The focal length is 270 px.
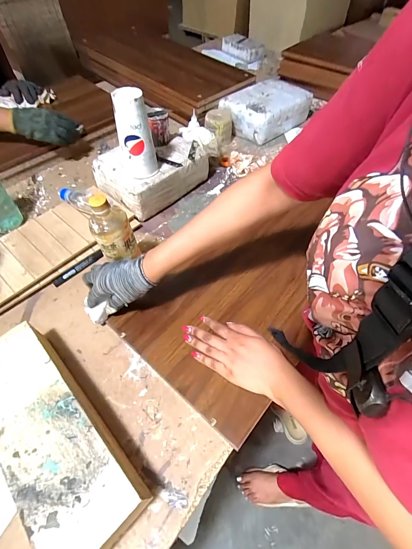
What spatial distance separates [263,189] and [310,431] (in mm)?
321

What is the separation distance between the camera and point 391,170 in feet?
0.678

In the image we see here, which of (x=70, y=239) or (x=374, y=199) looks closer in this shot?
(x=374, y=199)

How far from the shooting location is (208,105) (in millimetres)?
938

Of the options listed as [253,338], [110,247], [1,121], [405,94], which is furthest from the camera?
[1,121]

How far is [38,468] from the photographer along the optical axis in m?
0.335

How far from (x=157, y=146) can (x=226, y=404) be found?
0.676 m

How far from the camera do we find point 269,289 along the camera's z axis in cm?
55.1

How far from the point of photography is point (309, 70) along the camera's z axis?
44.89 inches

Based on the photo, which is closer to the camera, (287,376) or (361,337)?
(361,337)

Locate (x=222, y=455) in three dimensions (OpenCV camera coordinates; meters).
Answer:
(0.024, 0.260, 0.393)

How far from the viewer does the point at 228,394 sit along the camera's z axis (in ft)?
1.419

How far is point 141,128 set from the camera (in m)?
0.588

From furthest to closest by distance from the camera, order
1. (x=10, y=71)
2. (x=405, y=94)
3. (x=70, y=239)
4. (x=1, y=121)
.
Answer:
(x=10, y=71) → (x=1, y=121) → (x=70, y=239) → (x=405, y=94)

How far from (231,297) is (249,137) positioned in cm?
68.9

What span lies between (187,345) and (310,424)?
22.9cm

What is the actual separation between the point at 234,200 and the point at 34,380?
0.396 m

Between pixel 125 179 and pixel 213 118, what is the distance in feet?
1.343

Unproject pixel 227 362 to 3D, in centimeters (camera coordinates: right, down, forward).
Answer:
(3.5, 14.1, 43.6)

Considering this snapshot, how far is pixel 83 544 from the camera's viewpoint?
288mm

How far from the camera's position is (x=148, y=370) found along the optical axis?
0.483 m

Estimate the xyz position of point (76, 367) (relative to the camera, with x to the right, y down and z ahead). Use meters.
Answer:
(-0.234, 0.168, 0.494)

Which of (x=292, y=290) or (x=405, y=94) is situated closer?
(x=405, y=94)
